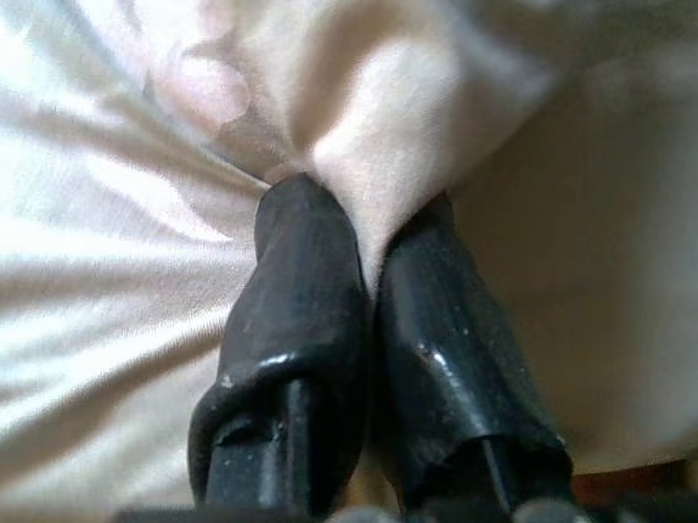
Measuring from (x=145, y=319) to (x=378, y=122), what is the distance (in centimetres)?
6.4

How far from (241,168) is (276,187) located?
1.3 cm

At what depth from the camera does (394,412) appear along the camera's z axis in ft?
0.200

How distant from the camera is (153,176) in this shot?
94 millimetres

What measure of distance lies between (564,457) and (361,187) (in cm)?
4.6

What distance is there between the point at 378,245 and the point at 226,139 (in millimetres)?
41

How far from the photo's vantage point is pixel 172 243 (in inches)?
3.74

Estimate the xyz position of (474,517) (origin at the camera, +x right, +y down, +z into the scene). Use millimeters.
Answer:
(14, 28, 55)

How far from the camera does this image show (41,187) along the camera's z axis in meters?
0.093

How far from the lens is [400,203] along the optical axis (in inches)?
2.43

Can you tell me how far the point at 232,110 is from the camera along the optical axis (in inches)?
3.21

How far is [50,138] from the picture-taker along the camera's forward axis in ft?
0.301

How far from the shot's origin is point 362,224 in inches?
2.48

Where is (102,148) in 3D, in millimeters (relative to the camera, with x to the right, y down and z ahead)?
(-48, -22, 92)

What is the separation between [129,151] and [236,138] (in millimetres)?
24

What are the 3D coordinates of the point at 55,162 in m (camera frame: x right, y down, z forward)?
(-0.057, -0.019, 0.093)

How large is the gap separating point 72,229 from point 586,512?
9.5 cm

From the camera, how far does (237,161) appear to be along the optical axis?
0.292 feet
